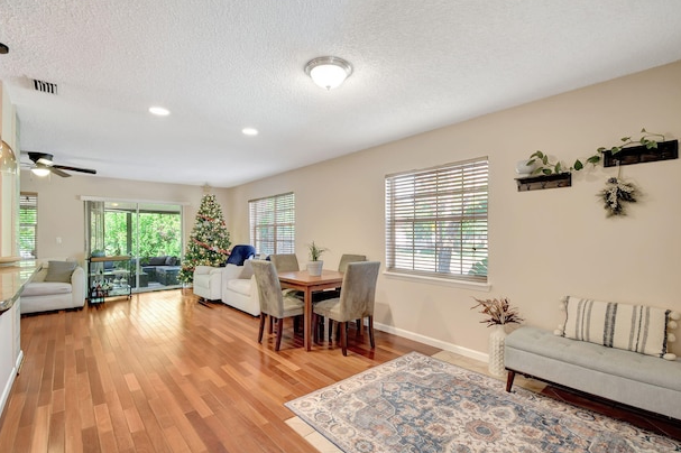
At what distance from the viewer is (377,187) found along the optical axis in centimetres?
439

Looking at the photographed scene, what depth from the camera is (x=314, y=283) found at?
355 cm

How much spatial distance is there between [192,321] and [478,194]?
4.31 m

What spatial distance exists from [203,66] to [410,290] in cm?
315

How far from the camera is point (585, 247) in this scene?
2.67m

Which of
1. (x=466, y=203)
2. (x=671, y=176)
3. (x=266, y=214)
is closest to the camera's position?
(x=671, y=176)

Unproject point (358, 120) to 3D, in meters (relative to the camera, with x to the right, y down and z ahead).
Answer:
(0.19, -1.13, 3.42)

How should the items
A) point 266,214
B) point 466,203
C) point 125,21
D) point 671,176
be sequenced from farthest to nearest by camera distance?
point 266,214
point 466,203
point 671,176
point 125,21

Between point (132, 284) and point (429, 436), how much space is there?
7247 mm

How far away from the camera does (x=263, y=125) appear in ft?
11.7

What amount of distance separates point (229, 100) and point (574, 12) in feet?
8.38

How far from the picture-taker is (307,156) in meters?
4.99

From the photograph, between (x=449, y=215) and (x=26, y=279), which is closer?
(x=26, y=279)

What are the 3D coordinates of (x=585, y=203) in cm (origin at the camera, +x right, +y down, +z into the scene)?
(204, -19, 266)

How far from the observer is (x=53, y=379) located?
293 cm

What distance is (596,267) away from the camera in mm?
2615

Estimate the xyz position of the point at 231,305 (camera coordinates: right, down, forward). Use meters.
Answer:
(-1.91, 1.39, 5.68)

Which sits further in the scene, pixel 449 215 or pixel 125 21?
pixel 449 215

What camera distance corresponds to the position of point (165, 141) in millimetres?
4213

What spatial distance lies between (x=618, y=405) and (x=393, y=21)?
2814 mm

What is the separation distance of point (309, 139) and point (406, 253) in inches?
75.8

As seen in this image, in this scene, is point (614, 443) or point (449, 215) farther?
point (449, 215)

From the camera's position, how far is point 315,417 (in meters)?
2.31
